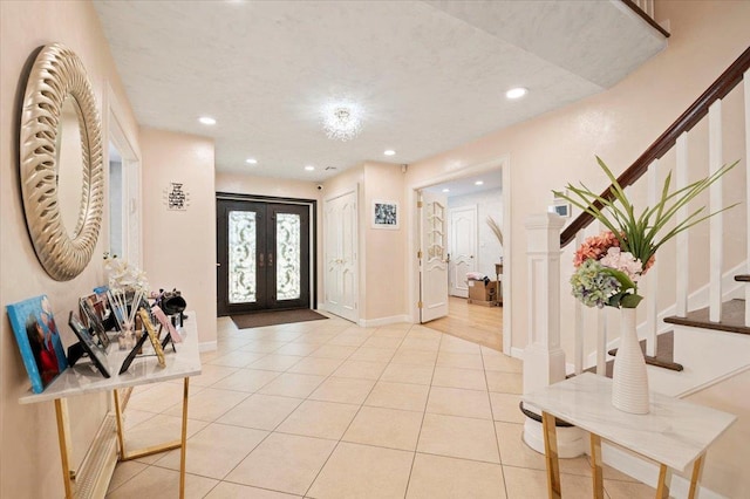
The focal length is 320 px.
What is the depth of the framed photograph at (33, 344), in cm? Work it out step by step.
Opposite edges: (17, 301), (45, 388)
Actual size ≈ 26.9 cm
Size in pixels = √((45 - 17)² + (388 - 301)²) = 91 px
Depth = focal length · actual size / size in pixels = 320 · 26.9 / 91 = 94.6 cm
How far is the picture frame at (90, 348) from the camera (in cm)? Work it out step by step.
Opposite edges: (68, 318), (111, 376)
Actual size ≈ 24.1 cm
Size in pixels = √((111 - 68)² + (376 - 318)²) = 72 px
Depth = focal length · actual size / size in pixels = 320 · 24.1 / 72 = 107.1 cm
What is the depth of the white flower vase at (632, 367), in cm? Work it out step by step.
Opposite edges: (630, 308), (630, 413)
Actual size ≈ 37.7 cm
Size in pixels = 413 - 308 = 105 px
Depth = focal length · actual size / size in pixels = 320 · 37.7 / 105 = 114.9 cm
